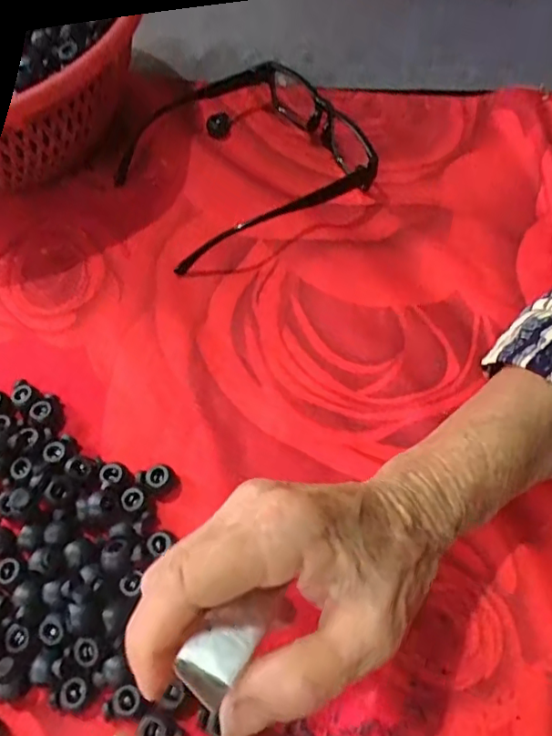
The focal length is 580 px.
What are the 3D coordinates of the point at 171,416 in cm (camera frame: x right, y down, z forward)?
(-5.7, 2.7, 31.8)

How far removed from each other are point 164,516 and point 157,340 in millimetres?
104

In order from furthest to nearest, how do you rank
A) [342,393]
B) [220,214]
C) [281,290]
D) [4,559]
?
1. [220,214]
2. [281,290]
3. [342,393]
4. [4,559]

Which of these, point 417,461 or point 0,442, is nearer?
point 417,461

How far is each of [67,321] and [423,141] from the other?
0.26 meters

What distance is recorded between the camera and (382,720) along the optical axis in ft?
0.78

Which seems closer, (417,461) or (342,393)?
(417,461)

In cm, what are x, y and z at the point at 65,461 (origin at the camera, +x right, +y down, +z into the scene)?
(-10.8, 4.8, 29.8)

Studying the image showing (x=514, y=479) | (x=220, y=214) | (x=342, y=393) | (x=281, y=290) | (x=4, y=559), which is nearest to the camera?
(x=514, y=479)

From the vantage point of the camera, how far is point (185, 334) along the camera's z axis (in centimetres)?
34.0

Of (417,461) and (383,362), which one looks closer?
(417,461)

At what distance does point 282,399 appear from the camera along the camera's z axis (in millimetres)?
316

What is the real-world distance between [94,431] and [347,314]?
6.15 inches

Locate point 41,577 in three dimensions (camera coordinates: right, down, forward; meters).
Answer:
(-0.107, 0.096, 0.266)

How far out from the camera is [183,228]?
0.39m

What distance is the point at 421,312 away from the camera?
13.08 inches

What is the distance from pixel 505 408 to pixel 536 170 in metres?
0.21

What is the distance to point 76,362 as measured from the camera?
0.34 meters

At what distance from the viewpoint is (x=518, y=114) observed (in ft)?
1.29

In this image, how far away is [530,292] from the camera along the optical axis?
1.242 ft

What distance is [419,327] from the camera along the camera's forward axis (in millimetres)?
328

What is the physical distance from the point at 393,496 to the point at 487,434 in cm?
5.3

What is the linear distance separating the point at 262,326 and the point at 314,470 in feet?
0.30
